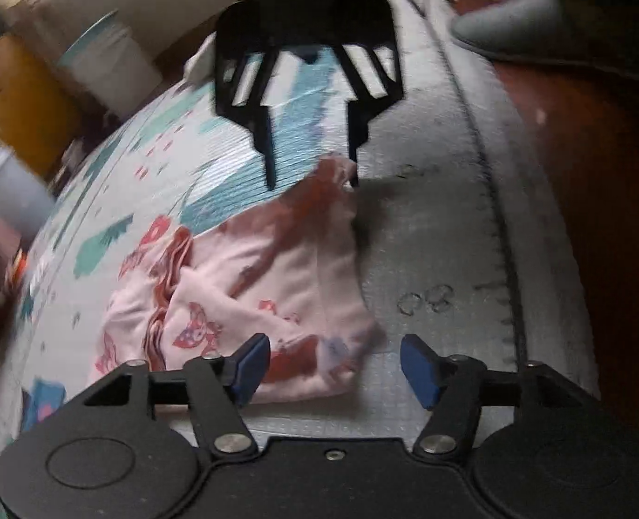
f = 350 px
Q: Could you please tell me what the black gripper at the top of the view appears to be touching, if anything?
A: The pink cloth
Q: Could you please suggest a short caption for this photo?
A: Robot grippers near crumpled fabric
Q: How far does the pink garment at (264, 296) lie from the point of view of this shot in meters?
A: 0.183 m
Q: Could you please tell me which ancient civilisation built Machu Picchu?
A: The Inca
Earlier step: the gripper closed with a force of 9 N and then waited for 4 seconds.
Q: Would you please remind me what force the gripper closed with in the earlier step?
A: The gripper closed with a force of 9 N.
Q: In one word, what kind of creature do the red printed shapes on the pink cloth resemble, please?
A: Butterflies
